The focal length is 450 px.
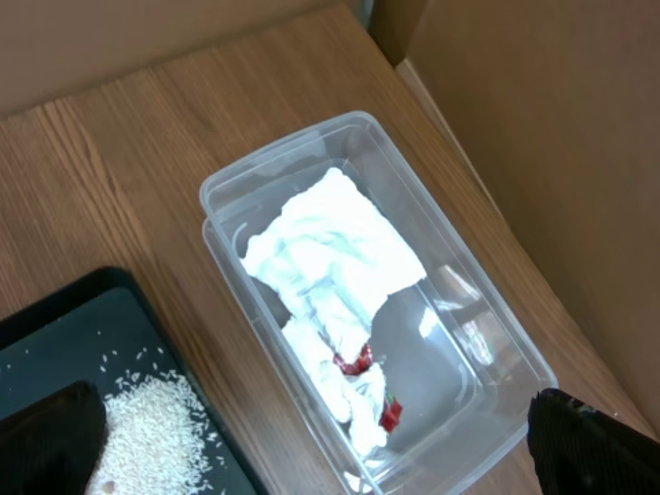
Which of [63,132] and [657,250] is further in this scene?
[63,132]

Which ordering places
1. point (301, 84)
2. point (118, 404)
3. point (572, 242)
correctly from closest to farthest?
1. point (118, 404)
2. point (572, 242)
3. point (301, 84)

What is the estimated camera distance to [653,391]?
1.591 ft

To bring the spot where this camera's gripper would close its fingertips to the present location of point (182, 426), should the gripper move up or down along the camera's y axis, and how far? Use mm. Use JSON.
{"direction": "down", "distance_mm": 127}

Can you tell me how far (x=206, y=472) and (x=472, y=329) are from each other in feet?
0.94

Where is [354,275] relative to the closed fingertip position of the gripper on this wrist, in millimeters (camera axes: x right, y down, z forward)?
(26, -7, 344)

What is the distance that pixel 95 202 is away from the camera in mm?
443

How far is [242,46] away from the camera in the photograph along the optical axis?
1.773ft

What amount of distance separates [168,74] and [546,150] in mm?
427

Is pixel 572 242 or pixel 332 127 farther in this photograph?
pixel 572 242

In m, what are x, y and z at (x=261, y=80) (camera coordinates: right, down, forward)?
(-0.081, -0.200, 0.532)

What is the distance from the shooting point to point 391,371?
1.498 ft

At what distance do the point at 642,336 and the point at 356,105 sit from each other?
0.41 meters

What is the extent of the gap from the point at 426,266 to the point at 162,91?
1.148 feet

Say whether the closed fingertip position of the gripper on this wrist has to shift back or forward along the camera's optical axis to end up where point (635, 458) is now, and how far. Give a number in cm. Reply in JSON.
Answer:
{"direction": "back", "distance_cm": 2.9}

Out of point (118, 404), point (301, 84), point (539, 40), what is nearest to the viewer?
point (118, 404)

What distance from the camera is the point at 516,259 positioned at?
1.757ft

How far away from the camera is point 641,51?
35.9 centimetres

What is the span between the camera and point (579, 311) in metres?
0.53

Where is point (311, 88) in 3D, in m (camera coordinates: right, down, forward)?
(-0.023, -0.193, 0.544)

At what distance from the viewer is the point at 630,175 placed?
1.339ft

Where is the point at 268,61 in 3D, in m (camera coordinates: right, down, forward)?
(-0.075, -0.227, 0.542)

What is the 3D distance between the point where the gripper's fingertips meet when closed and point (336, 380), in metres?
0.32

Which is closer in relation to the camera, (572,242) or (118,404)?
(118,404)

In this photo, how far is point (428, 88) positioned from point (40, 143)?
47.2cm

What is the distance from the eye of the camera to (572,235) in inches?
19.45

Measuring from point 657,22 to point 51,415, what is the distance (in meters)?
0.45
